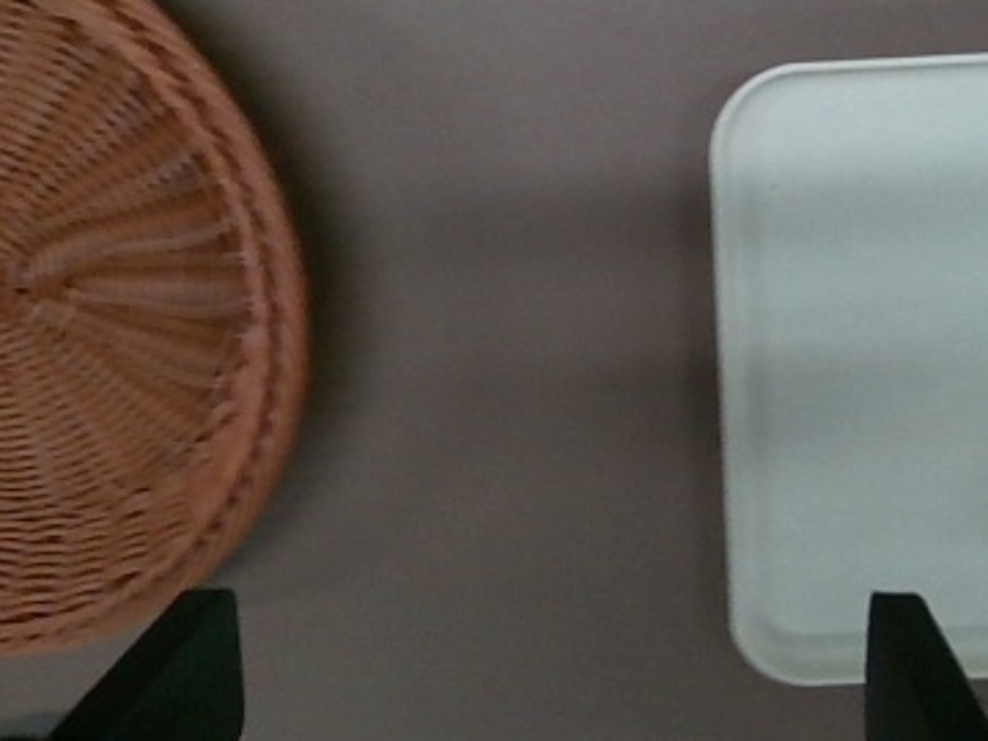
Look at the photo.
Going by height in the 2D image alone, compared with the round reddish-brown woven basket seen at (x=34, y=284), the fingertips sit lower.
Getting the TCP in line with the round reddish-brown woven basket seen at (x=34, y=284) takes 23.0 centimetres left and 0.1 centimetres up.
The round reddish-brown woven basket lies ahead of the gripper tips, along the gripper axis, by 26.7 centimetres.
